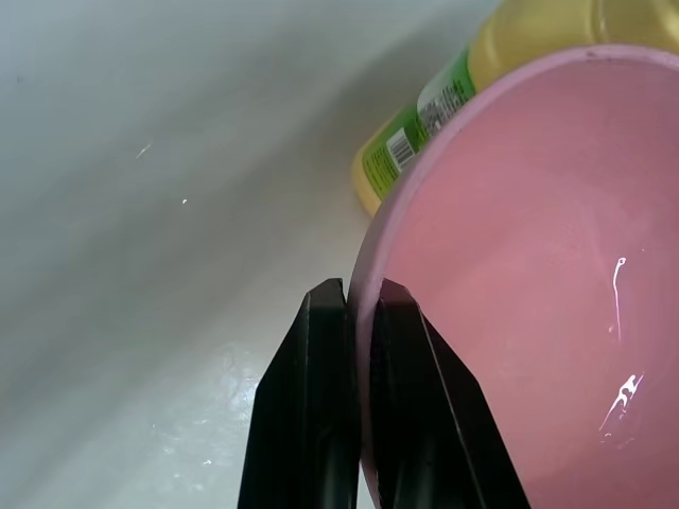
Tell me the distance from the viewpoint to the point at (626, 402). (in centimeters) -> 15.1 cm.
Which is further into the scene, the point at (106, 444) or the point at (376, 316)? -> The point at (106, 444).
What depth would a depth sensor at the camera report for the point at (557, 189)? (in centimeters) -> 13.4 cm.
